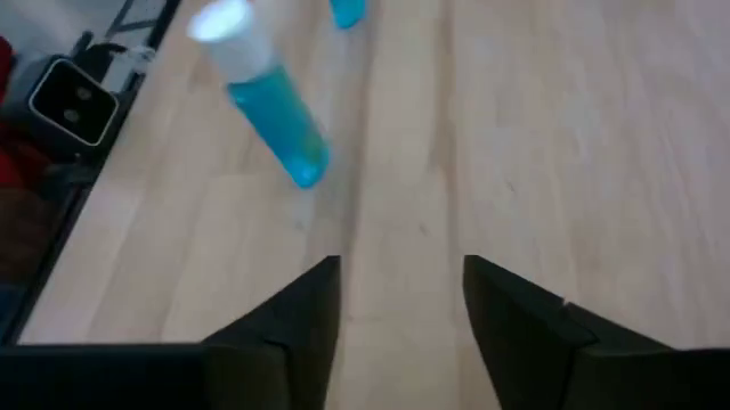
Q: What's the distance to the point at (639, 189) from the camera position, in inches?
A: 6.4 inches.
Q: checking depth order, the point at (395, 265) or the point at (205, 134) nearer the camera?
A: The point at (395, 265).
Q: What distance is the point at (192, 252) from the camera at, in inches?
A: 8.1 inches.
